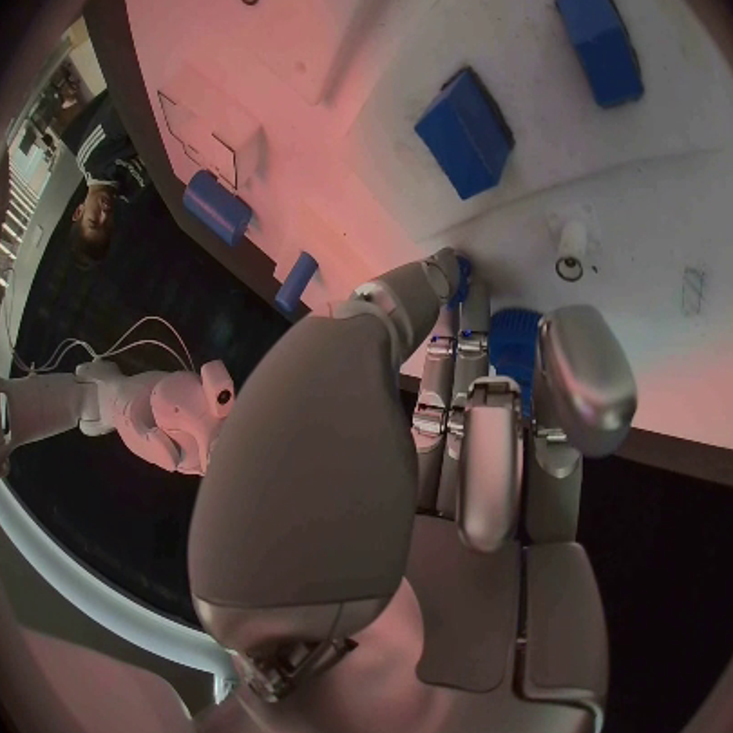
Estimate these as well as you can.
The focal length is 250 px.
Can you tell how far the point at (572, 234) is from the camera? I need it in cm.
Close to 6.3 centimetres.
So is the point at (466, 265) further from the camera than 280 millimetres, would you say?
No.
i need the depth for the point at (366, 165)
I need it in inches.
Approximately 3.7 inches.
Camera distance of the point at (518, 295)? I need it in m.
It's roughly 0.109 metres from the lens.
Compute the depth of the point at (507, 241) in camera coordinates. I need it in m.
Estimated at 0.089 metres.
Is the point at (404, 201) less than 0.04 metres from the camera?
No.
